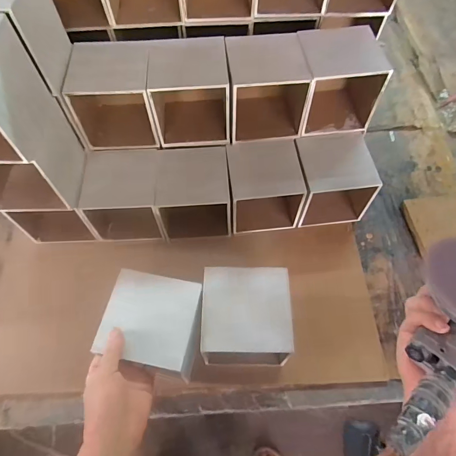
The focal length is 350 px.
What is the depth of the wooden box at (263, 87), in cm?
54.4
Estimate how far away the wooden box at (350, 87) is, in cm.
54.7
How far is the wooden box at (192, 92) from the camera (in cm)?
53.9
